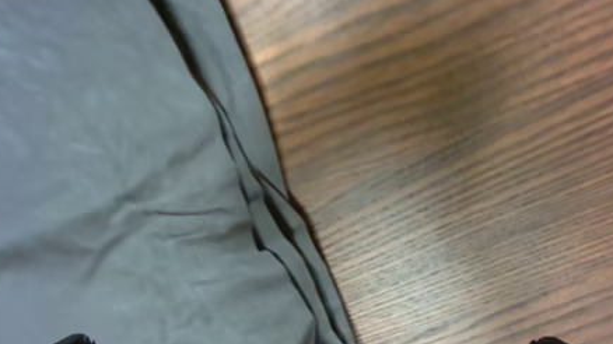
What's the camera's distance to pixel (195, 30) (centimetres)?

Roughly 19.5 centimetres from the viewpoint.

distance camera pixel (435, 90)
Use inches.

Looks like 7.5 inches.

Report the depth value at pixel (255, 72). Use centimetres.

Roughly 19.9 centimetres.

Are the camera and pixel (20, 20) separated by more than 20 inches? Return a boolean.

False

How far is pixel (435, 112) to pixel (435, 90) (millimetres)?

I'd say 9 millimetres.

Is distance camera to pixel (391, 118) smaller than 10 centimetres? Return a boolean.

False

